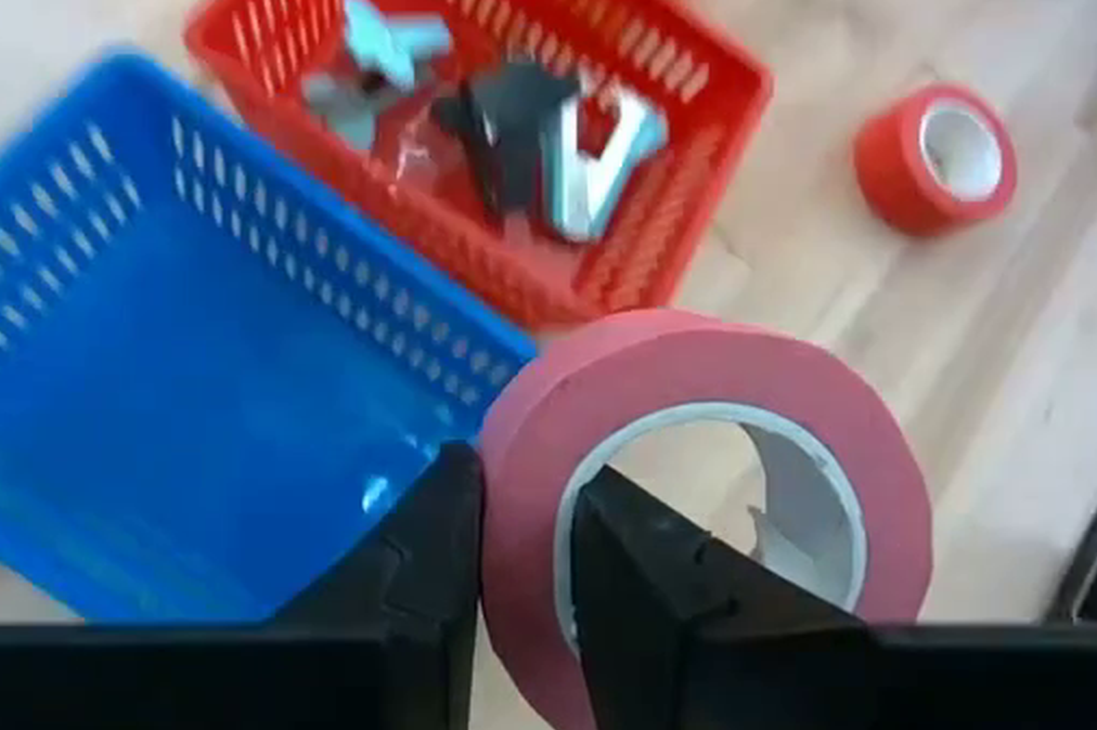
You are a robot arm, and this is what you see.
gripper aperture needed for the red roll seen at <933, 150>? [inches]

It's about 3.2 inches across.

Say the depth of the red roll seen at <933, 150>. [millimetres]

It's roughly 362 millimetres from the lens.

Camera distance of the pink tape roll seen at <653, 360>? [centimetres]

The camera is 9.0 centimetres from the pink tape roll seen at <653, 360>.

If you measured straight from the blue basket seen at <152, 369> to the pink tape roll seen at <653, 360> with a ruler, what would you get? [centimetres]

About 19.5 centimetres apart.

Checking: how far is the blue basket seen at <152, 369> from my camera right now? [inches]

9.3 inches from the camera.

